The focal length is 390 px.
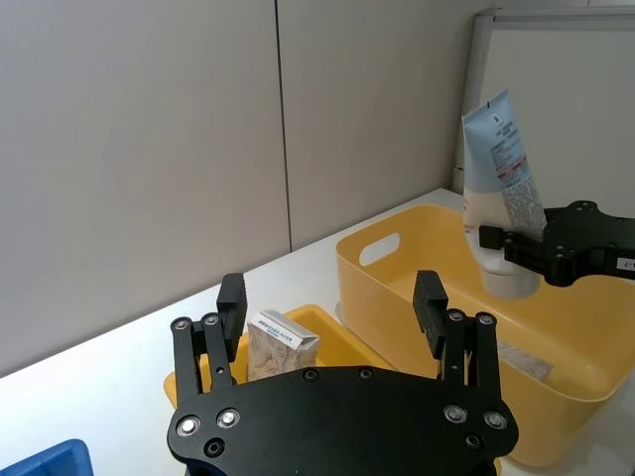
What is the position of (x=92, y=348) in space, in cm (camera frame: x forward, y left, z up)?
(48.2, 27.8, -13.6)

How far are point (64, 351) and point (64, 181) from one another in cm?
21.3

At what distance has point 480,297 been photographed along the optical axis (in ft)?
1.840

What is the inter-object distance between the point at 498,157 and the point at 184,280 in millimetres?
448

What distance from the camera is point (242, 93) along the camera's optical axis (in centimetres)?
51.6

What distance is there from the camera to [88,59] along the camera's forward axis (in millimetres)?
380

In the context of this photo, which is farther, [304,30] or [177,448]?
[304,30]

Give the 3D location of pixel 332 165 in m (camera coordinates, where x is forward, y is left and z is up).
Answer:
(0.690, -0.029, 0.130)

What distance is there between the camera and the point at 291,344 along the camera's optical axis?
1.082 feet

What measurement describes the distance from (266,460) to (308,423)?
16 mm

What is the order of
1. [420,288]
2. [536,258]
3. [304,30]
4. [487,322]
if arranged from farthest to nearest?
[304,30]
[536,258]
[420,288]
[487,322]

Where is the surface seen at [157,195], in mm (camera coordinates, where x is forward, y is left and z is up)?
(486, 199, 54)

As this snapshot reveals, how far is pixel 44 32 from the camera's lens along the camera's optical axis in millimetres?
348

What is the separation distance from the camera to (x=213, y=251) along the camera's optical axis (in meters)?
0.584

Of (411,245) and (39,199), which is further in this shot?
(411,245)

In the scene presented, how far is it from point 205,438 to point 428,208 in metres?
0.514

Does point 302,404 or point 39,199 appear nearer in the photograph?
point 302,404

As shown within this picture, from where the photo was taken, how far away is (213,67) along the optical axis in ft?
1.556

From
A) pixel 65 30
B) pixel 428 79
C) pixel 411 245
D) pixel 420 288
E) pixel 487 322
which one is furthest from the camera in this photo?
pixel 428 79

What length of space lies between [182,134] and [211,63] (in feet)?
0.303

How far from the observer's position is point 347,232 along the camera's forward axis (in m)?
0.778

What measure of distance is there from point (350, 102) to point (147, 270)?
0.409m

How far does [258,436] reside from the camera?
109 mm
